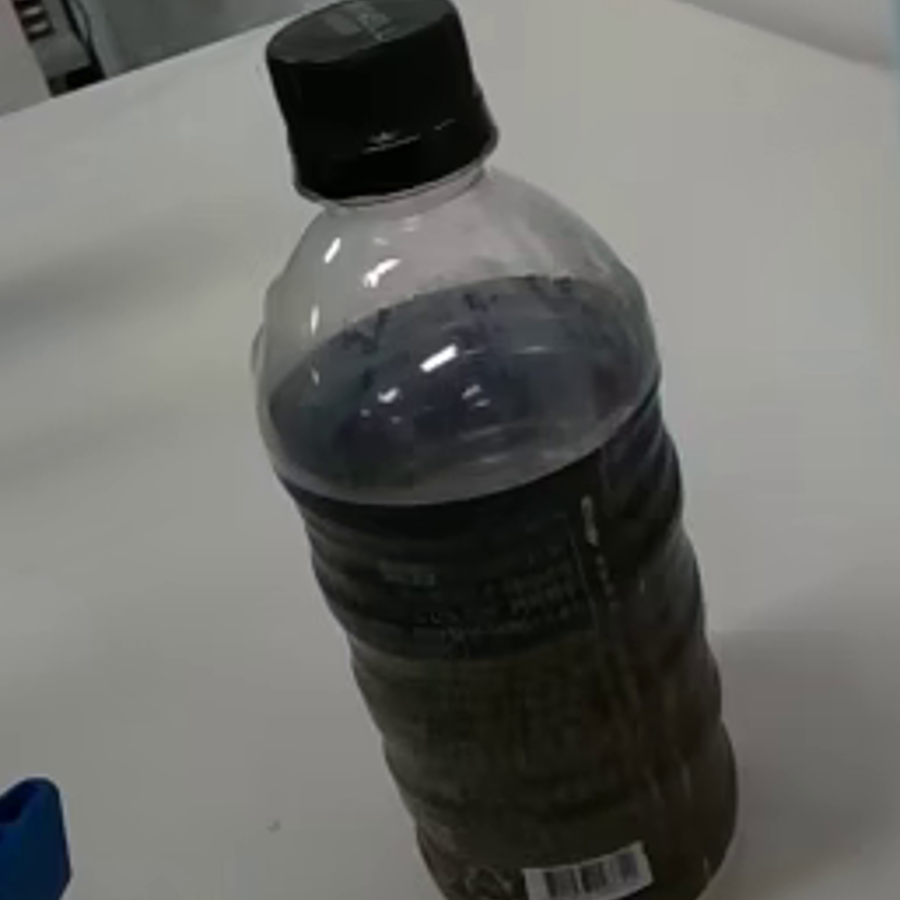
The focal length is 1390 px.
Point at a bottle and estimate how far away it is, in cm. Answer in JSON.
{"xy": [474, 442], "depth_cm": 20.8}
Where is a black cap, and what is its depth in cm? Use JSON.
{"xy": [369, 92], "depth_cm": 19.4}
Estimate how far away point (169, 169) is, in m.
0.687
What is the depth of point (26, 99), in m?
1.641
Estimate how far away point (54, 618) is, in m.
0.402
